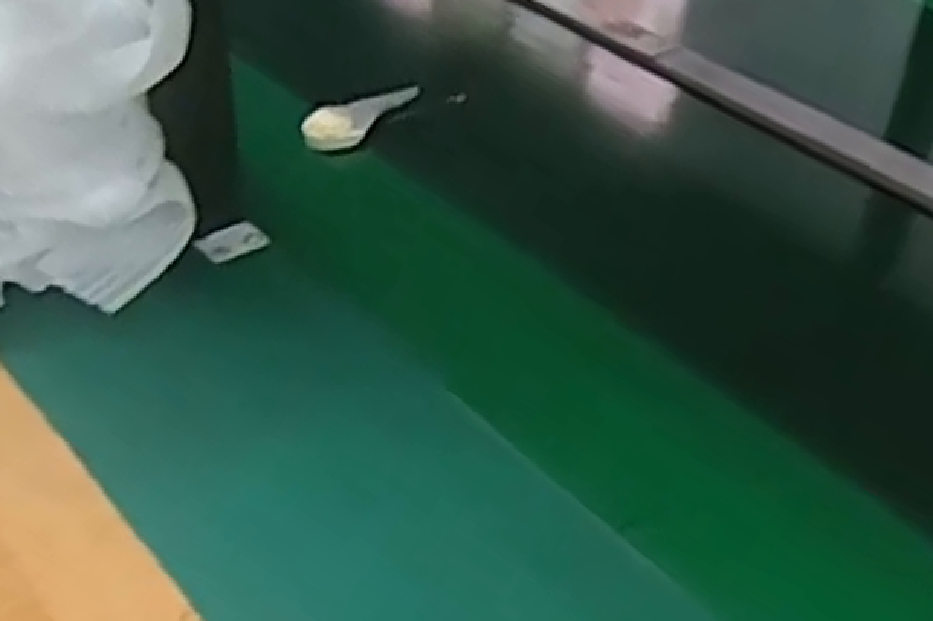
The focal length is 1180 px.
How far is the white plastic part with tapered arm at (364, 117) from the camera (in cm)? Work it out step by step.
Edges: (300, 122), (419, 95)
Real size ≈ 9.5 cm
Apparent size = √((419 - 300)² + (122 - 95)²) = 122 px
Distance from the camera = focal length × real size / apparent size = 1180 × 9.5 / 122 = 91.9 cm
